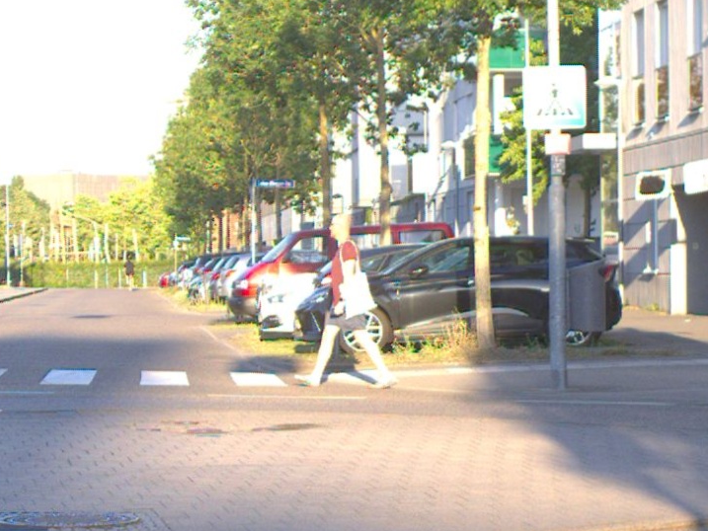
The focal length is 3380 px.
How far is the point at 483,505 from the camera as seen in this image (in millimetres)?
19565

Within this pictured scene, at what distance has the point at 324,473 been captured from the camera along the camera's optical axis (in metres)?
21.5

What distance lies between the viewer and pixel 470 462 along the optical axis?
22563 mm

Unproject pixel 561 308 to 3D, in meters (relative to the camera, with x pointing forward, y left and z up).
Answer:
(43.62, -2.66, -0.55)

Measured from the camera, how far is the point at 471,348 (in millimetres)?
39583

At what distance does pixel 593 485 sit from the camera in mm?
20762

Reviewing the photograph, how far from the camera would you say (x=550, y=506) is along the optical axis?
19.6 metres

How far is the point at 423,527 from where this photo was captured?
60.2 feet

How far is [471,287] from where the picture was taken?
43502 millimetres

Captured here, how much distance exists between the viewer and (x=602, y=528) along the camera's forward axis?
18201 mm
